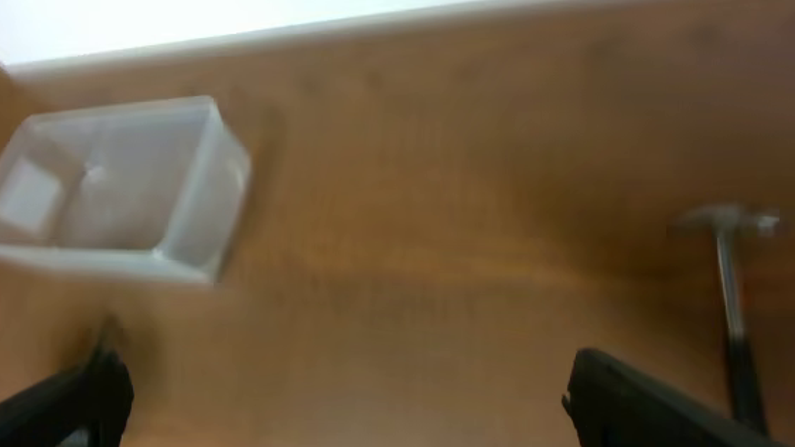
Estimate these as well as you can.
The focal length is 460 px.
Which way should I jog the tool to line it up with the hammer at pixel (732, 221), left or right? Right
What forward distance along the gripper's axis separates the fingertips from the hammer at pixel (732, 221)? Around 25.2 centimetres
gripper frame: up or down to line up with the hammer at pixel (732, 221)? Down
